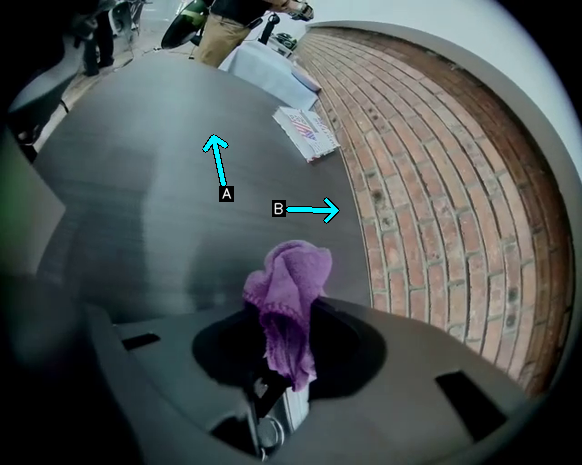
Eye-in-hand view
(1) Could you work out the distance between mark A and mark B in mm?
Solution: ~346 mm
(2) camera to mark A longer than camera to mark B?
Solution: no
